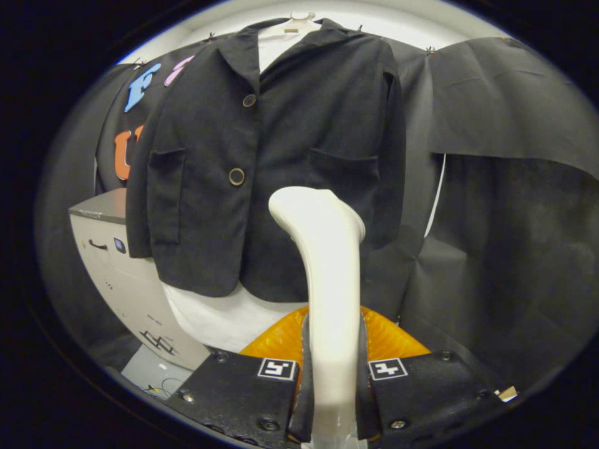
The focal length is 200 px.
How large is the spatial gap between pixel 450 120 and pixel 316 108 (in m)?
0.62

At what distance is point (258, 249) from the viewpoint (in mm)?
274

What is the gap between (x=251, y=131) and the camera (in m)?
0.23

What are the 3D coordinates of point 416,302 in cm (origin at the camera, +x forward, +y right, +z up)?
(69.0, 48.3, -38.7)

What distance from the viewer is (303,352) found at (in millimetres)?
78

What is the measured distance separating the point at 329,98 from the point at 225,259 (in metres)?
0.30

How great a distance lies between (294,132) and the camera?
0.783 ft

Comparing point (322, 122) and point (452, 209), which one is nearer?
point (322, 122)

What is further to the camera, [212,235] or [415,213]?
[415,213]

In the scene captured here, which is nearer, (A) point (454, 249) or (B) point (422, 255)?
(A) point (454, 249)

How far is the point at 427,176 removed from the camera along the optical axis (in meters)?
0.66

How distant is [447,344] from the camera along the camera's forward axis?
0.49 metres

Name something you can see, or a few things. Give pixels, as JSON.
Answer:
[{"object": "pale hanger", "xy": [301, 24]}]

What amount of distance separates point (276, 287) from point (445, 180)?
778mm

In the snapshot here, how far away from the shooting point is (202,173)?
0.24 m

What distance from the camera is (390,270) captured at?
0.78 metres

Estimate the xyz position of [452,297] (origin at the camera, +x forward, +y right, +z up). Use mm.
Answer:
(543, 556, -321)

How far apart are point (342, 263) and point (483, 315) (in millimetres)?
713
